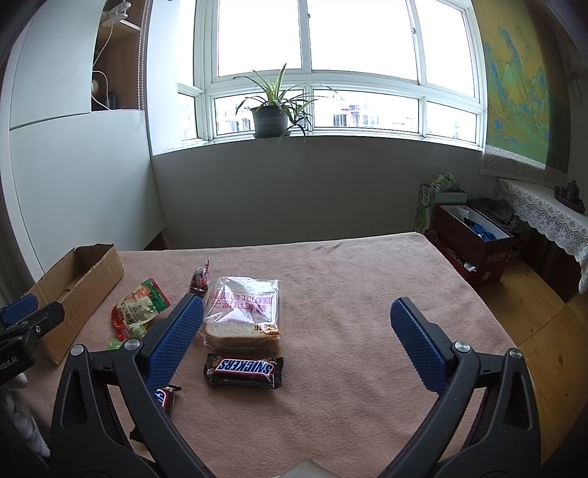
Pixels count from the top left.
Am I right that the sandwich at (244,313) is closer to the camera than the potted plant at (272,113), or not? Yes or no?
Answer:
yes
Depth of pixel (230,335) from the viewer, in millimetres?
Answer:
208 millimetres.
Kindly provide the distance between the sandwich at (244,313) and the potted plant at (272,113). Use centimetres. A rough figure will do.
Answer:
Approximately 70 centimetres.
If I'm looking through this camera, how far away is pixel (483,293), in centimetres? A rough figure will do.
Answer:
Estimated at 56 centimetres.
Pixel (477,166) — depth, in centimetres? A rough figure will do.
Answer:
Somewhere near 80 centimetres.
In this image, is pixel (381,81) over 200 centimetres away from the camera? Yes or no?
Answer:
no
